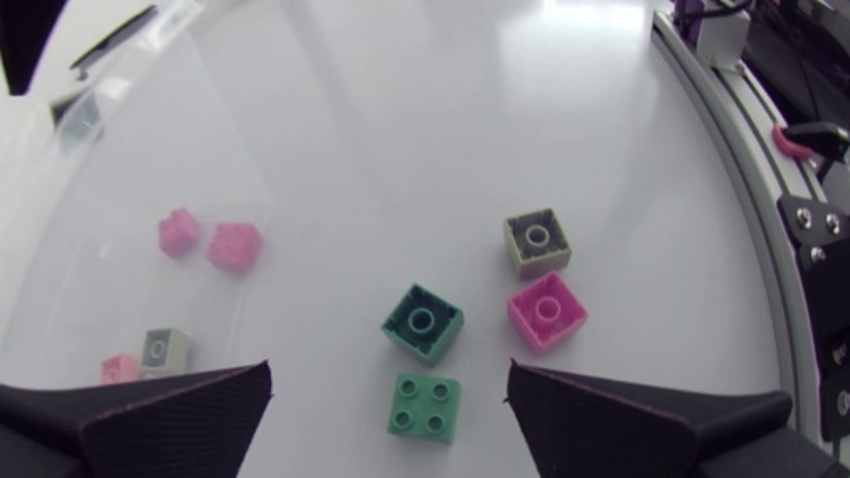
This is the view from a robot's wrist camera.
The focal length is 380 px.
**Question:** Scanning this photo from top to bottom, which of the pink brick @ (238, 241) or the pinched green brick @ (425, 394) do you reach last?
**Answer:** the pinched green brick

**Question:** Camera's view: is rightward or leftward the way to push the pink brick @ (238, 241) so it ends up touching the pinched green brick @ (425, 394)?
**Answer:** rightward

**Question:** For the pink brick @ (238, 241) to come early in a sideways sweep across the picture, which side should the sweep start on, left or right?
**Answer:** left

